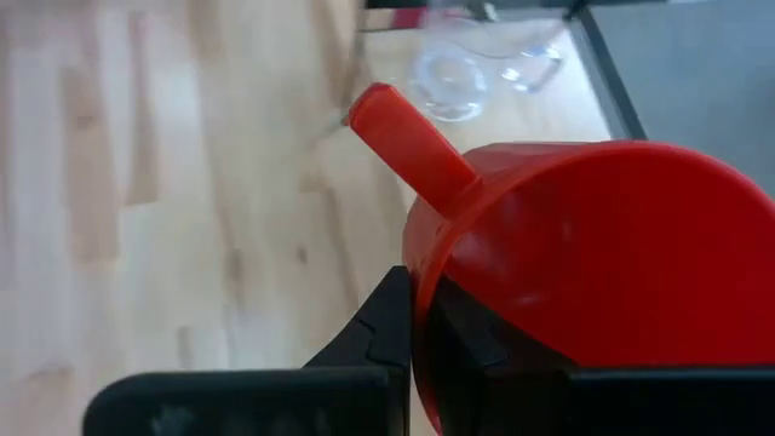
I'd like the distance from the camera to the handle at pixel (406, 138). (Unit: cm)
9.3 cm.
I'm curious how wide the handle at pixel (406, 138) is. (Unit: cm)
1.4 cm.
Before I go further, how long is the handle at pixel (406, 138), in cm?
3.3 cm.
